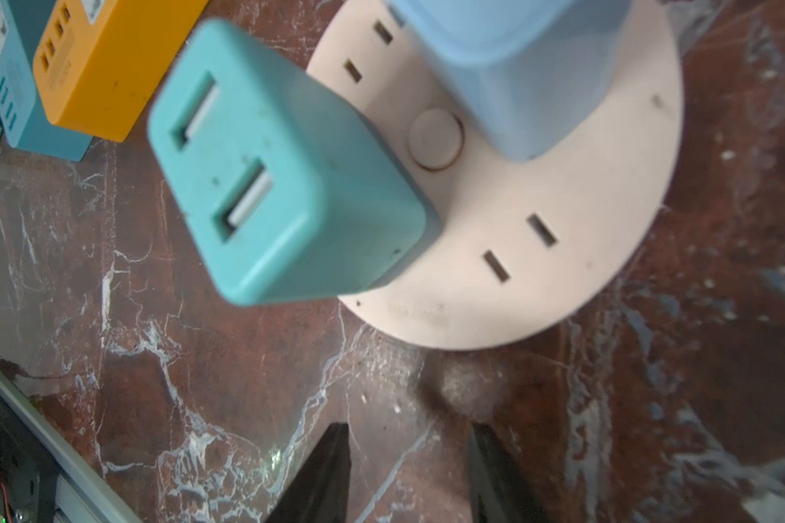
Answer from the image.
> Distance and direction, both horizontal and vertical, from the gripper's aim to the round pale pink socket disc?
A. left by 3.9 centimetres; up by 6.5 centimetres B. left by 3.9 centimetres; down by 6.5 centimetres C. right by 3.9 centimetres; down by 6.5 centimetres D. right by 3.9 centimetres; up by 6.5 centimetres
D. right by 3.9 centimetres; up by 6.5 centimetres
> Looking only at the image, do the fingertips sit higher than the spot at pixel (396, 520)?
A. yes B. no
A. yes
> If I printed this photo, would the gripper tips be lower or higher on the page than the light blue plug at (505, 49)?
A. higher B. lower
B. lower
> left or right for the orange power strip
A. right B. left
B. left
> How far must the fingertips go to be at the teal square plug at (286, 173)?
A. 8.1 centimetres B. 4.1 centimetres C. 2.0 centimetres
A. 8.1 centimetres
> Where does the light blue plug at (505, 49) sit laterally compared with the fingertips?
Right by 1.1 centimetres.
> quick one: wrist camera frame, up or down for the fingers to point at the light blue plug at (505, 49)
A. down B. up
B. up
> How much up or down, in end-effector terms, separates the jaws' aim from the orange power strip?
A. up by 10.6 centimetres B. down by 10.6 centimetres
A. up by 10.6 centimetres
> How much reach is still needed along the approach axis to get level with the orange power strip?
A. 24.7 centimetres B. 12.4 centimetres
B. 12.4 centimetres
